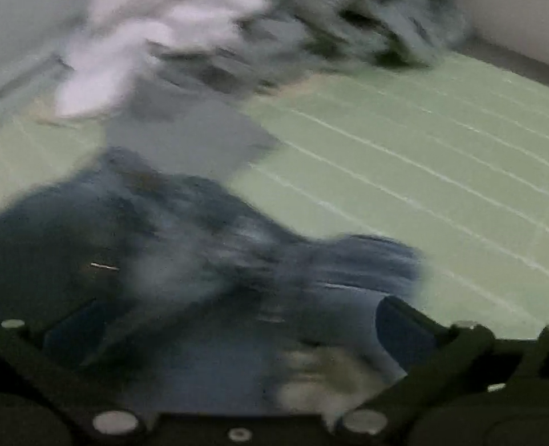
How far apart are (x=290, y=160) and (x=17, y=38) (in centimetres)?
35.5

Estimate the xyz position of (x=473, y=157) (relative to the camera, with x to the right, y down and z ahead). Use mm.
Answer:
(149, -46, 292)

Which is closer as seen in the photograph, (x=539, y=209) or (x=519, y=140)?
(x=539, y=209)

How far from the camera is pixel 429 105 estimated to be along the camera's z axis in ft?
1.12

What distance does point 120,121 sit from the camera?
1.183ft

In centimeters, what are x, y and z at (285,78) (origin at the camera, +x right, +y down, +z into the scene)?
(1.0, -12.7, 36.1)

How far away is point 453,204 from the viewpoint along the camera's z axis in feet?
0.87

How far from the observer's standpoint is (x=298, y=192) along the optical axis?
0.951 feet

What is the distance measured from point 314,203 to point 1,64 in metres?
0.40

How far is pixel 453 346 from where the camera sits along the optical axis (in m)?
0.08

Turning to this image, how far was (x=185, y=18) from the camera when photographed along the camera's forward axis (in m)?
0.33

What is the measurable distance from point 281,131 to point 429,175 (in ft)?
0.40

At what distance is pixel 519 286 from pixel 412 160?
12.2 centimetres

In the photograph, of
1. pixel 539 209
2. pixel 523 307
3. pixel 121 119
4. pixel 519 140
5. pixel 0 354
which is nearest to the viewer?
pixel 0 354

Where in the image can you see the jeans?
(178, 250)

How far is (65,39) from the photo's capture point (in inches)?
17.38

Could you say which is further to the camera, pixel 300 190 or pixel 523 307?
pixel 300 190

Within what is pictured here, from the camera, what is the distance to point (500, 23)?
419 mm
